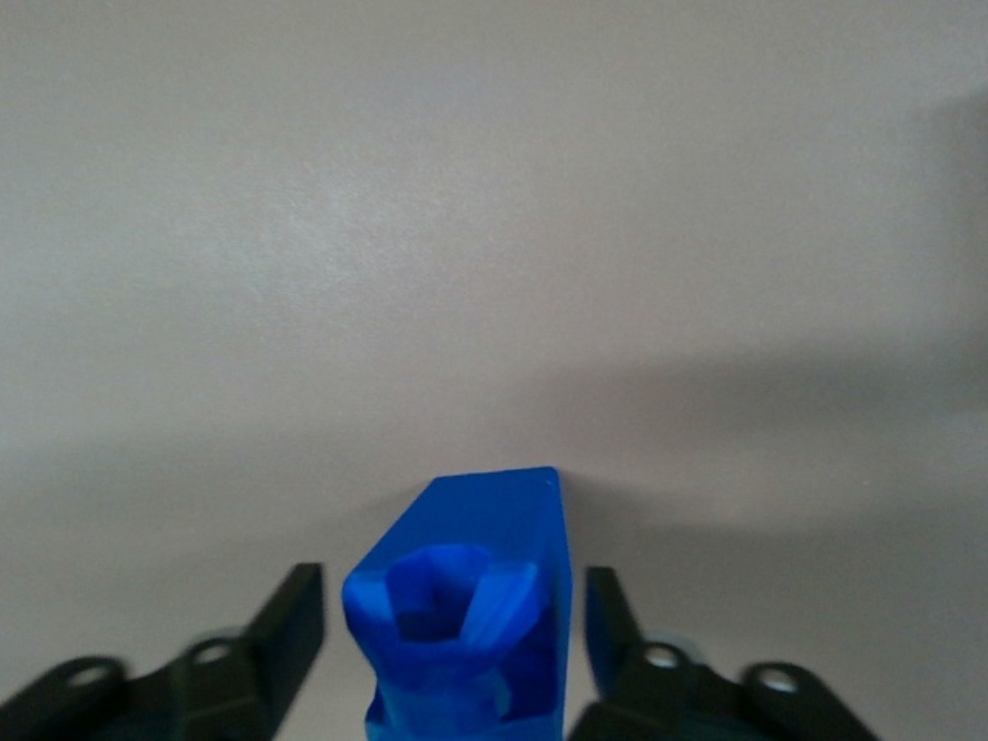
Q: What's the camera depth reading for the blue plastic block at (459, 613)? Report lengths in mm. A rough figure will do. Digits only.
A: 135
